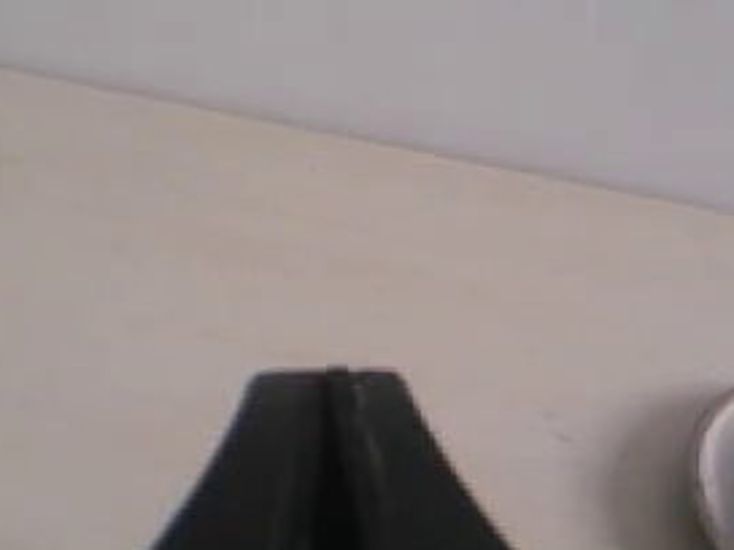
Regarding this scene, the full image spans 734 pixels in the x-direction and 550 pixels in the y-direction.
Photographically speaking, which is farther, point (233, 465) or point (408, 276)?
point (408, 276)

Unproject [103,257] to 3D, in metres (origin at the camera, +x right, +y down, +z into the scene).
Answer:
(-0.112, -0.007, 0.564)

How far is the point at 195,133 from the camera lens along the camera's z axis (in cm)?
68.6

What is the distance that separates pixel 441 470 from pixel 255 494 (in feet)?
0.047

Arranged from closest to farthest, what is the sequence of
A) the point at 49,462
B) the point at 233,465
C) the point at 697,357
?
the point at 233,465 → the point at 49,462 → the point at 697,357

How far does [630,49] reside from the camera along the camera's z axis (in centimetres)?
67.4

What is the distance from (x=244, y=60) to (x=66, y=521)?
0.330 m

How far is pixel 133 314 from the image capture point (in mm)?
533

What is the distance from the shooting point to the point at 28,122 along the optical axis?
2.163ft

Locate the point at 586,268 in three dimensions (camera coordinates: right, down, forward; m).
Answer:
(0.104, -0.004, 0.638)

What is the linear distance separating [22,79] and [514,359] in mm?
317

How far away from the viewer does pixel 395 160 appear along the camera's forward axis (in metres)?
0.702

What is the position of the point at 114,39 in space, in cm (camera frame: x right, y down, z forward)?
(-13.4, -12.5, 69.4)

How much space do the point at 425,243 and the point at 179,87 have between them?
0.573ft

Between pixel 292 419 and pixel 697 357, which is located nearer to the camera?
pixel 292 419

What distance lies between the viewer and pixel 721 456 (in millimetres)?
501

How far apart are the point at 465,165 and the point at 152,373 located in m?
0.266

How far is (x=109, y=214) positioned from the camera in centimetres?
59.6

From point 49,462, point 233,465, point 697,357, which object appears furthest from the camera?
point 697,357

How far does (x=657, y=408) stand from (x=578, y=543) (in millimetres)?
98

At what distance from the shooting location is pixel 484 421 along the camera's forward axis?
516mm

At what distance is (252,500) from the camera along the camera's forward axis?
0.306 feet

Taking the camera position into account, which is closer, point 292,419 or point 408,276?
point 292,419
